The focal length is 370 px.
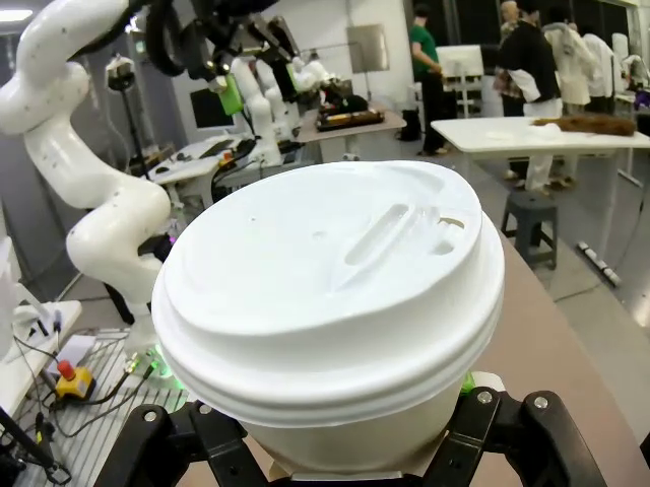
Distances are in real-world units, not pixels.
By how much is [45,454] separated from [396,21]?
665.0cm

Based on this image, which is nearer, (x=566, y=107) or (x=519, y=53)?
(x=519, y=53)

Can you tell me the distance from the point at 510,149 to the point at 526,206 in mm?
658

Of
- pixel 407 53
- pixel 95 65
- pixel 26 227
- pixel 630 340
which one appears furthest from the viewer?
pixel 407 53

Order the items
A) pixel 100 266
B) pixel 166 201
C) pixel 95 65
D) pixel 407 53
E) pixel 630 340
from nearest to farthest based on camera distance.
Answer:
1. pixel 100 266
2. pixel 166 201
3. pixel 630 340
4. pixel 95 65
5. pixel 407 53

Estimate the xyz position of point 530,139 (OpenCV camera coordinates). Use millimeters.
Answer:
(883, -482, 1368)

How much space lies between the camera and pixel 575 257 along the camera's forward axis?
2.082 meters

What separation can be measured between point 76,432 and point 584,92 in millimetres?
3954

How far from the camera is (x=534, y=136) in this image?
140.4 centimetres

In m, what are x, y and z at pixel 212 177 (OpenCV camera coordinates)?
(-0.673, -0.447, 2.120)

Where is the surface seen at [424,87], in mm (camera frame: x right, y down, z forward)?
(1152, -1908, 3914)

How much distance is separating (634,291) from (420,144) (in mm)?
3305

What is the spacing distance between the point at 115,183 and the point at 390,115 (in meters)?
1.763

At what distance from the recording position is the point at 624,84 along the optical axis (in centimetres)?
326.6

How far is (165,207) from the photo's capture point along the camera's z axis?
0.698 metres

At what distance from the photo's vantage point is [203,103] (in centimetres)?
264.9

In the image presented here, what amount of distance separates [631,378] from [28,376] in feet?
7.237

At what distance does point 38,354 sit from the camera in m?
0.692

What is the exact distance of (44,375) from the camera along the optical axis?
683 mm

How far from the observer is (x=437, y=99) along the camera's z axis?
155.35 inches

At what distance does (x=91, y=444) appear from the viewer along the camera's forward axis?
58.7 cm

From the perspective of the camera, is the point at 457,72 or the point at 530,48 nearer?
the point at 530,48
